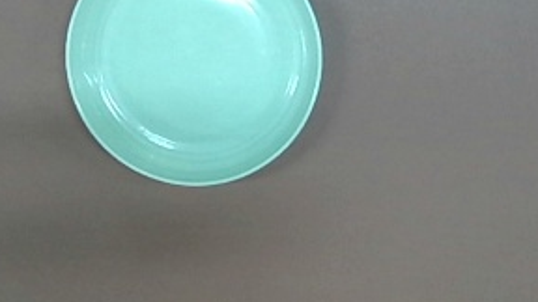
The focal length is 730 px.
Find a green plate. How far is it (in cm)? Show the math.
Location: (195, 41)
Opposite edges: (66, 57), (320, 57)
Apparent size = 320 - 66 = 254 px
Physical size ≈ 19.7 cm
Distance from the camera = focal length × physical size / apparent size = 730 × 19.7 / 254 = 56.6 cm
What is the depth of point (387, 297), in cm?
61.6
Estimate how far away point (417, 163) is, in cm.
59.5
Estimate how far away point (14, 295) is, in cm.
62.3
